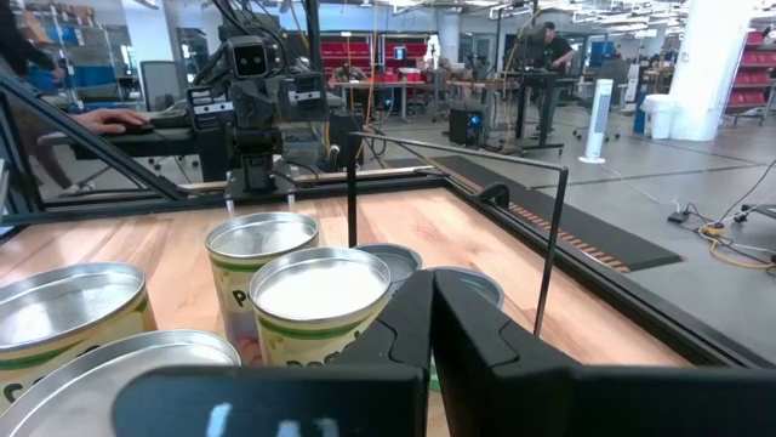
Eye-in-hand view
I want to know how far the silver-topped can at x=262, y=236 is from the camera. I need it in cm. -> The estimated depth of the silver-topped can at x=262, y=236 from the camera is 25.5 centimeters.
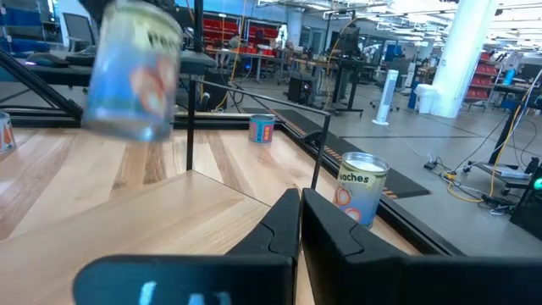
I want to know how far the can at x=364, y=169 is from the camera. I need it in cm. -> The estimated depth of the can at x=364, y=169 from the camera is 37.9 centimeters.
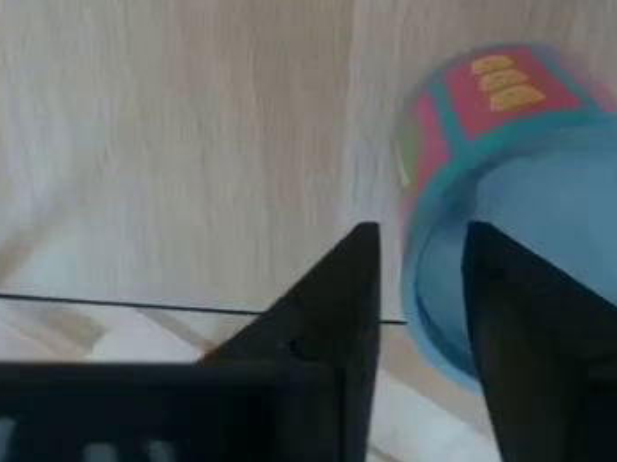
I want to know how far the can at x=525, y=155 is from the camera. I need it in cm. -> The estimated depth of the can at x=525, y=155 from the camera is 10.6 centimeters.
